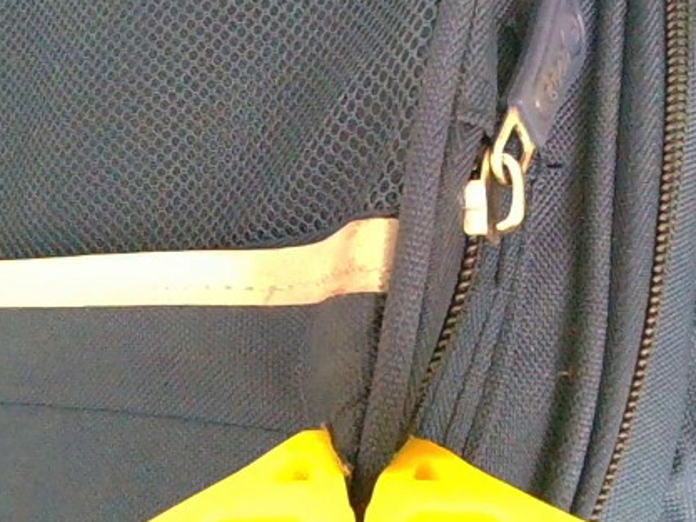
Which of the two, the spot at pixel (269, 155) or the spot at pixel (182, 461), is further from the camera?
The spot at pixel (182, 461).

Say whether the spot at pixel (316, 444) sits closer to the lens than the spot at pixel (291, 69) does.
Yes.

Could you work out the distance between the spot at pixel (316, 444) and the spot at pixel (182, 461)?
6.1 cm.

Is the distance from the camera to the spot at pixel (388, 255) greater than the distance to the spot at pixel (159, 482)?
No.

